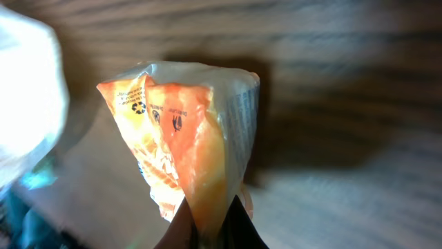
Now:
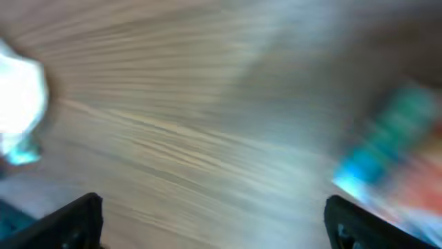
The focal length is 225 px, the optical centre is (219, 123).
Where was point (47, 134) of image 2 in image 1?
[74, 153]
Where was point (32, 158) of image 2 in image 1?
[47, 181]
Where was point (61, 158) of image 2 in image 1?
[92, 188]
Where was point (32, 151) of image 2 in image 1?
[48, 171]
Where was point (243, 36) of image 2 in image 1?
out of view
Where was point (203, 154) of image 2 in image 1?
out of view
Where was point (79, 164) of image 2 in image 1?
[121, 208]
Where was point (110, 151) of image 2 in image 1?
hidden
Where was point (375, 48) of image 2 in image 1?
out of view
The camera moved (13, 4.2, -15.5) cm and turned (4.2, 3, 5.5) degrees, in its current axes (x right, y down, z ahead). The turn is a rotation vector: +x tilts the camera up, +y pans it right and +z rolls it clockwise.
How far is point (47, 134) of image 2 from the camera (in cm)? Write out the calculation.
Same point in image 1: (74, 153)
Lens distortion: small
With the camera's turn undone = (74, 153) rotated by (-4.2, -3, -5.5) degrees = (59, 187)
Shift in y = 187 - 134 = 53 px
Pixels from centre = 187 - 123 = 64 px
Depth = (focal length * move down - pixels from centre * move ahead) / shift = (225 * 4.2 - 64 * (-15.5)) / 53 = (945 - (-992)) / 53 = 1937 / 53 = 36.5 cm
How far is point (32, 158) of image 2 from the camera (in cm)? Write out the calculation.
Same point in image 1: (47, 181)
Lens distortion: small
With the camera's turn undone = (47, 181) rotated by (-4.2, -3, -5.5) degrees = (31, 220)
Shift in y = 220 - 158 = 62 px
Pixels from centre = 220 - 123 = 97 px
Depth = (focal length * move down - pixels from centre * move ahead) / shift = (225 * 4.2 - 97 * (-15.5)) / 62 = (945 - (-1503.5)) / 62 = 2448.5 / 62 = 39.5 cm
